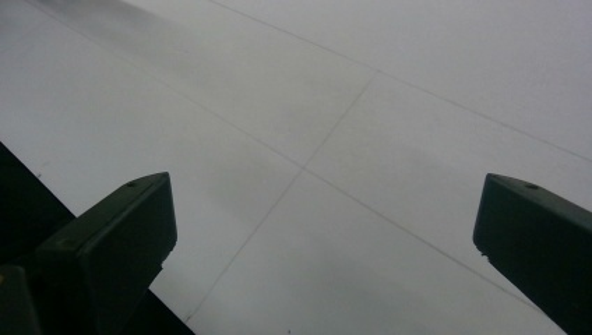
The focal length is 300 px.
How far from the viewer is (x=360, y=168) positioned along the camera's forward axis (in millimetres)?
187

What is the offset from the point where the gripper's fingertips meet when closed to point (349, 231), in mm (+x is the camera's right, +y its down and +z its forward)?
(22, 30, 59)

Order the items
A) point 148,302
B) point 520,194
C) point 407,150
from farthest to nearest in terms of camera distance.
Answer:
point 407,150
point 148,302
point 520,194

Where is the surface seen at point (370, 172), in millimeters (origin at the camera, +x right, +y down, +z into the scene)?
(46, 3, 186)

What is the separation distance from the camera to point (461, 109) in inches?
7.74

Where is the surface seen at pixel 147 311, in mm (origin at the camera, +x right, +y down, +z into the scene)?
(-81, 79, 165)

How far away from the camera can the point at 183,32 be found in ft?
0.861

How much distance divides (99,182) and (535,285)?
0.234 metres

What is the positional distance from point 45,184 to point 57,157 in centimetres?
2.2

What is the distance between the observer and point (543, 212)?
0.213ft

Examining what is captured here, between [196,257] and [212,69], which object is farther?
[212,69]

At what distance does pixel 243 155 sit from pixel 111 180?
9.3 cm

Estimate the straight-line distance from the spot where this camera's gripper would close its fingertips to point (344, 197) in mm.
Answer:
72

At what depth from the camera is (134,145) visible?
8.53 inches

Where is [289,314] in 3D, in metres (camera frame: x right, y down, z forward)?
(-0.003, 0.077, 0.157)

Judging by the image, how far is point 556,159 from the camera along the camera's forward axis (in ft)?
0.572

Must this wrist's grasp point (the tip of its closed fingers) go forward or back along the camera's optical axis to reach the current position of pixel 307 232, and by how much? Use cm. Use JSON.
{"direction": "forward", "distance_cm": 6.2}

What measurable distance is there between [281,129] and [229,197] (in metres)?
0.057

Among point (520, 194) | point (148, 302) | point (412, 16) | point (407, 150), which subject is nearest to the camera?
point (520, 194)

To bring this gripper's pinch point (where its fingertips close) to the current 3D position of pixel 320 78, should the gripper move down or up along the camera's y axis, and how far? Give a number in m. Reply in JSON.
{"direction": "up", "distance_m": 0.071}

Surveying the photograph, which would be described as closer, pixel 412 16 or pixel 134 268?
pixel 134 268

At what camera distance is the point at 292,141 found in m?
0.202

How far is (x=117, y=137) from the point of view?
22.2cm

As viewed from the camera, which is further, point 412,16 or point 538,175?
point 412,16

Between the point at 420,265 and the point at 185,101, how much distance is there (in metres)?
0.194

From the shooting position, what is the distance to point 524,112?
0.190 meters

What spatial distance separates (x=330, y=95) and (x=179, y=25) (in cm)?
15.6
